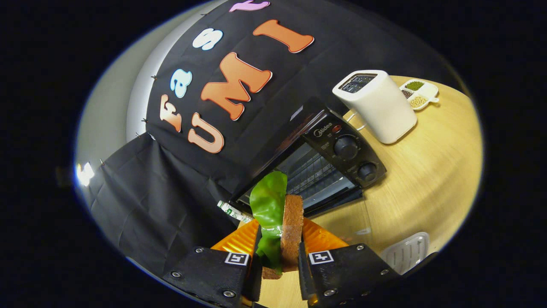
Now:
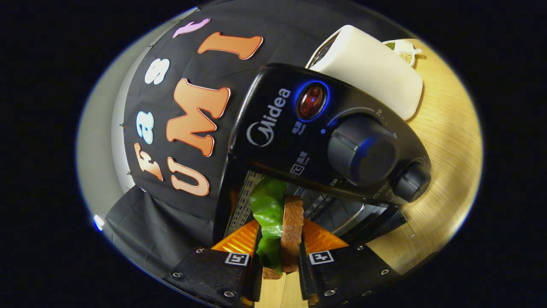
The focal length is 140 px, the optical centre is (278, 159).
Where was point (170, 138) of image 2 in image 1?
[203, 97]
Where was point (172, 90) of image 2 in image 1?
[219, 59]
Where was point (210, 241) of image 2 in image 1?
[203, 195]
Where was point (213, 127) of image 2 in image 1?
[248, 99]
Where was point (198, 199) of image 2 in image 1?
[207, 155]
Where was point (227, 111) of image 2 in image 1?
[264, 89]
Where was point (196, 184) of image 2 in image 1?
[212, 141]
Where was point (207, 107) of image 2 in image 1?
[248, 81]
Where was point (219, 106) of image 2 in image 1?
[259, 84]
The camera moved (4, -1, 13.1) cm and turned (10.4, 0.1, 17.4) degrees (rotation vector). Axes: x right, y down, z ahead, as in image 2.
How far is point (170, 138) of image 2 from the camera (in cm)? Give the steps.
In image 1: (203, 97)
Lens distortion: too large to triangulate
Depth by eye ≈ 54.0 cm
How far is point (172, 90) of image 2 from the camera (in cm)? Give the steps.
In image 1: (219, 59)
Lens distortion: too large to triangulate
Depth by eye ≈ 41.8 cm
